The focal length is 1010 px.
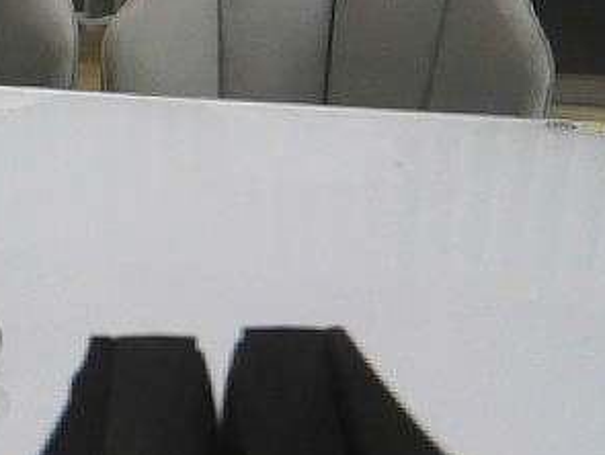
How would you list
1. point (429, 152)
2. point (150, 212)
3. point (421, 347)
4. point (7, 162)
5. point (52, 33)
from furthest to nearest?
1. point (52, 33)
2. point (429, 152)
3. point (7, 162)
4. point (150, 212)
5. point (421, 347)

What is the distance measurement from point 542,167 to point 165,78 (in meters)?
0.485

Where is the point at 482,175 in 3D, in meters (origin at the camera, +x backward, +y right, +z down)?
(-0.754, 0.130, -0.039)

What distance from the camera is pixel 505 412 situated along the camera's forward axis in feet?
1.593

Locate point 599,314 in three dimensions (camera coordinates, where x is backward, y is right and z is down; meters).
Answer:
(-0.576, 0.159, 0.046)

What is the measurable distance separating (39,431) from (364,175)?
0.363 m

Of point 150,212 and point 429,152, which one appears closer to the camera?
point 150,212

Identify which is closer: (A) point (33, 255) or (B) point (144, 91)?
(A) point (33, 255)

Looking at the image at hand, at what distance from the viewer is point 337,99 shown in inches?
46.14

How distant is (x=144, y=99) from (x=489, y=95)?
14.55 inches

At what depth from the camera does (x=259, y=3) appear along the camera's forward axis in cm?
114.8

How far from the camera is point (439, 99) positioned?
3.621ft

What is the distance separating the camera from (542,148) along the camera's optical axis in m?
0.810

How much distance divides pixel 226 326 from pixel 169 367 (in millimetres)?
427

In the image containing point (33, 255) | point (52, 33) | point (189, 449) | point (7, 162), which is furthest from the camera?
point (52, 33)

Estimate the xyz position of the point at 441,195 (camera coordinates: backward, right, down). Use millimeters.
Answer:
(-715, 96, -23)

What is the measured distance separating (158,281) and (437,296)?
0.514 ft

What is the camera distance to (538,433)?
0.474 m

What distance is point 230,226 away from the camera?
2.133ft

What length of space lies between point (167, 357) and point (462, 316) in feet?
1.523

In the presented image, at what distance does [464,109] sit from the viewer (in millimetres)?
1077

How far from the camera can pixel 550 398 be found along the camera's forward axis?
0.499m

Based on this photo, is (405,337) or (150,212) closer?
(405,337)
